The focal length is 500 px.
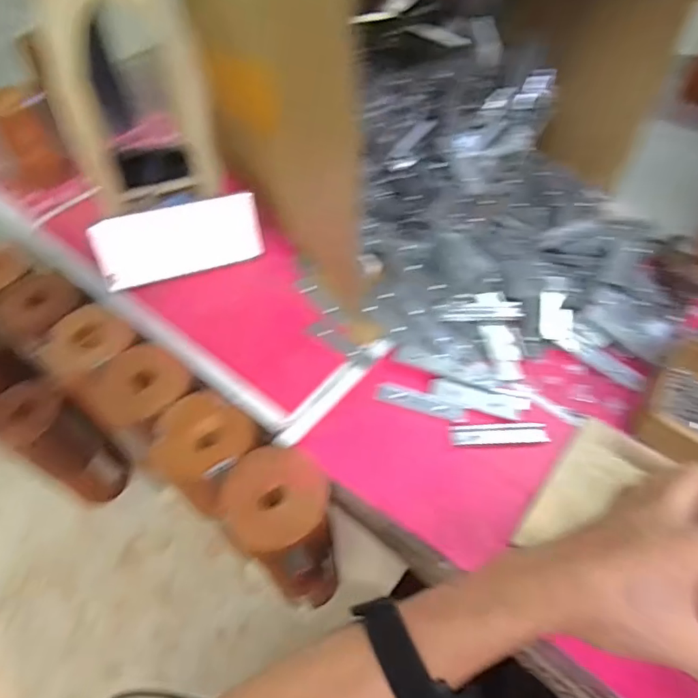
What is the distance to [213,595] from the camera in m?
0.605

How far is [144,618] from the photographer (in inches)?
23.26

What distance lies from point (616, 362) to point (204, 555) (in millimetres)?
526

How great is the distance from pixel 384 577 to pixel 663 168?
2.071 ft

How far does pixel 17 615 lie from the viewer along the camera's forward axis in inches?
23.30

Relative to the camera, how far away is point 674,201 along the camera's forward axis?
64.8 centimetres

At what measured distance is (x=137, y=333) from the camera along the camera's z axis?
47.4 centimetres

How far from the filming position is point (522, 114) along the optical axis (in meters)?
0.614

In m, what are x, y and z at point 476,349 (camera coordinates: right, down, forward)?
(0.125, 0.000, 0.489)

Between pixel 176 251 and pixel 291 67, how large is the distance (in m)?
0.226

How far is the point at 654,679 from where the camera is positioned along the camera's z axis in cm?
33.9

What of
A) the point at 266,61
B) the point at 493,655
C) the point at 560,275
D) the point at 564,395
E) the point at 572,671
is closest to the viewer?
the point at 493,655

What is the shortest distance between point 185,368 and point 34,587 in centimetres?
39.1

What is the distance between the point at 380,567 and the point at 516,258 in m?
0.389

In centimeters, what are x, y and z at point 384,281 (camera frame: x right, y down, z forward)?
(3.8, -7.2, 52.7)

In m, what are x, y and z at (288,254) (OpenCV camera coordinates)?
(-0.068, -0.107, 0.564)

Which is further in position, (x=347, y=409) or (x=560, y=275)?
(x=560, y=275)

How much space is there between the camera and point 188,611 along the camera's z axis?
23.48 inches

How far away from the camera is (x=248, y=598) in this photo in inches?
23.83

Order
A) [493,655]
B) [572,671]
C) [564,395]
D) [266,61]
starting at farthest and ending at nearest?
[564,395] > [266,61] > [572,671] > [493,655]

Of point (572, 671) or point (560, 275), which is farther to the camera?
point (560, 275)

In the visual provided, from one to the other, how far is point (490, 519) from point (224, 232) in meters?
0.385
